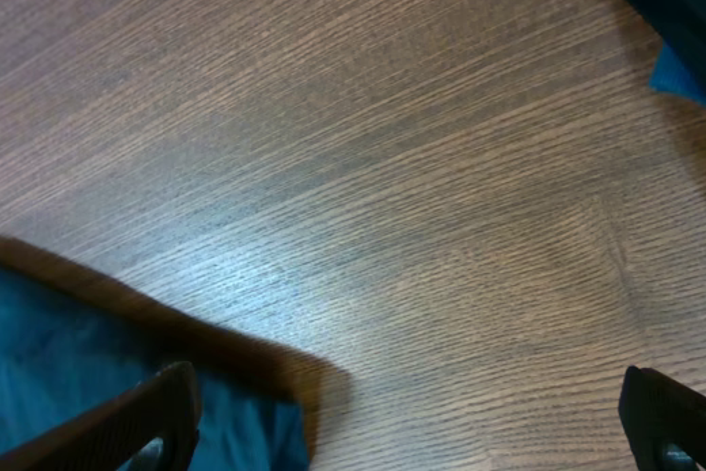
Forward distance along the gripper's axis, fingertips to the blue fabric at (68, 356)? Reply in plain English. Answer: Around 117 mm to go.
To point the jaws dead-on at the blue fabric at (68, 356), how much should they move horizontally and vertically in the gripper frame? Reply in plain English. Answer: You'd move 196 mm to the left and 96 mm down.
